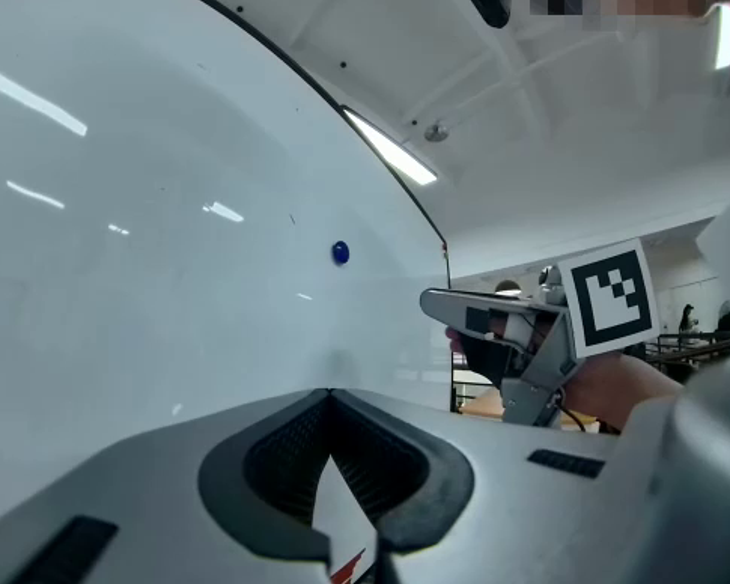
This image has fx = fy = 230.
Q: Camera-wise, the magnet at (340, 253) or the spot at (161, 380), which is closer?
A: spot at (161, 380)
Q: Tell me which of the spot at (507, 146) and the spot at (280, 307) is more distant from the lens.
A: spot at (507, 146)
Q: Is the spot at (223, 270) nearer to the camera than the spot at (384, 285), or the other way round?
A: spot at (223, 270)
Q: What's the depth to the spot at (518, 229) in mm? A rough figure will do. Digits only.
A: 2518
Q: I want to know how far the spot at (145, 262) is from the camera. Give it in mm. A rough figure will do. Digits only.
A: 109
